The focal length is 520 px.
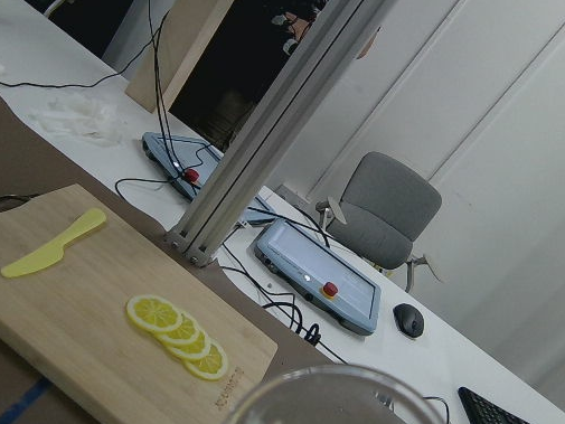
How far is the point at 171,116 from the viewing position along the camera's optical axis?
1.393m

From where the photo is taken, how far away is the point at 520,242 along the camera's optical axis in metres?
2.514

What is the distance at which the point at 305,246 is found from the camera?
1.167 m

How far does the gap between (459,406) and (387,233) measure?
119.0cm

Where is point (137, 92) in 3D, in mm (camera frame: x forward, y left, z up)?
(1319, 373, 307)

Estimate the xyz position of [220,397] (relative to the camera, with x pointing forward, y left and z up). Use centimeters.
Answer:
(51.6, 6.1, -18.4)

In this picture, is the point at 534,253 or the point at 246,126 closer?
the point at 246,126

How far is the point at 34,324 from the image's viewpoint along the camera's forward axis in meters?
0.452

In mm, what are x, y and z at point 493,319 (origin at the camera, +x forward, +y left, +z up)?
(2653, -1078, -548)

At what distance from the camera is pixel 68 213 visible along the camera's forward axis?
1.966ft

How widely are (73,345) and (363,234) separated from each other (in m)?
1.775

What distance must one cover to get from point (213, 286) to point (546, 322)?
242.1 centimetres

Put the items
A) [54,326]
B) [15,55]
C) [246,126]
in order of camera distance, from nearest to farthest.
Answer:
[54,326], [246,126], [15,55]

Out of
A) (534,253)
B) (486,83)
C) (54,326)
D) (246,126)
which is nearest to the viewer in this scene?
(54,326)

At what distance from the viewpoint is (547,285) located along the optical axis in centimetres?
254.1

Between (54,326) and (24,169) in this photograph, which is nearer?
(54,326)

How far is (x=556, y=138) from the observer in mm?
2337

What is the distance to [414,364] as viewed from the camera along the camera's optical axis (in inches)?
43.01

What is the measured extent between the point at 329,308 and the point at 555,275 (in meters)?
1.942

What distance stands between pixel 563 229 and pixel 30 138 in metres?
2.425

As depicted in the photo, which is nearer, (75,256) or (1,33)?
(75,256)

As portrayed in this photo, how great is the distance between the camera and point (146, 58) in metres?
1.284

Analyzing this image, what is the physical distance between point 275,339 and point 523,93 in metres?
2.084
